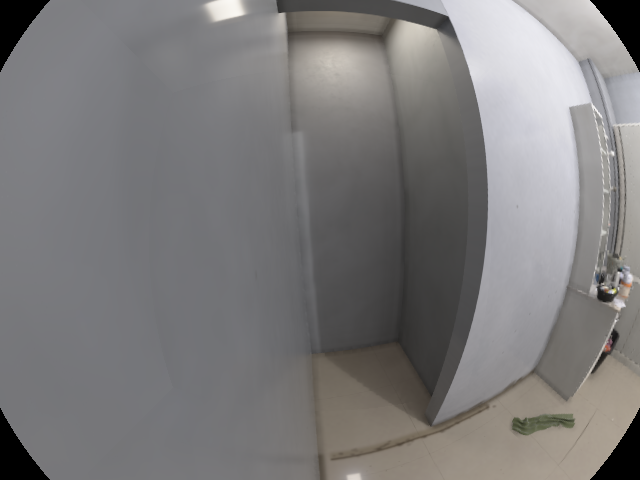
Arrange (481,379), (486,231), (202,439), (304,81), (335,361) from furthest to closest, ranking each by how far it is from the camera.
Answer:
(335,361) > (304,81) > (481,379) > (486,231) > (202,439)

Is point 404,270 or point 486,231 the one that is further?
point 404,270

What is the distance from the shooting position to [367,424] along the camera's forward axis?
3.141 ft

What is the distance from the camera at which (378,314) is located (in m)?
1.66

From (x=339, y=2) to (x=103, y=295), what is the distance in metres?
0.98

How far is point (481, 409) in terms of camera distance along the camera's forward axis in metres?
0.81

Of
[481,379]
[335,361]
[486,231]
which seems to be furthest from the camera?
[335,361]

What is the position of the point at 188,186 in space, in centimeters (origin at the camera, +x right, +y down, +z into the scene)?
(-7.3, -3.0, 10.3)

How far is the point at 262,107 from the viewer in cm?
32.2

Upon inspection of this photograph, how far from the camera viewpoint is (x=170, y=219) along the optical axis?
3.36 inches

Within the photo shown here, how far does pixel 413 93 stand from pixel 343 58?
63.8cm

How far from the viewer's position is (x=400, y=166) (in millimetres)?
1442

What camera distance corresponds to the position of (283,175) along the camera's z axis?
2.167ft

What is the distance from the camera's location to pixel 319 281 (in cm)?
157.1

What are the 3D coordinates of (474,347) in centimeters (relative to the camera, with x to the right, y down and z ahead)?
(67.8, 47.1, 70.5)

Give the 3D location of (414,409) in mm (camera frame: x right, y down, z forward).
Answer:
(602, 1079, 999)

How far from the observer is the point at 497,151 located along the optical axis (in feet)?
1.78

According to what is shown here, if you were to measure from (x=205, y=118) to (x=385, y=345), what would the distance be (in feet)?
6.57

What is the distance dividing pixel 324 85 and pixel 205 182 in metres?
1.58

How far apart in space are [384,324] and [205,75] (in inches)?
74.51

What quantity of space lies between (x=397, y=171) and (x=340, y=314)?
3.821 feet

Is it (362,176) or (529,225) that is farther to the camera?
(362,176)

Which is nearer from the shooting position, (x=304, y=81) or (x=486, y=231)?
(x=486, y=231)
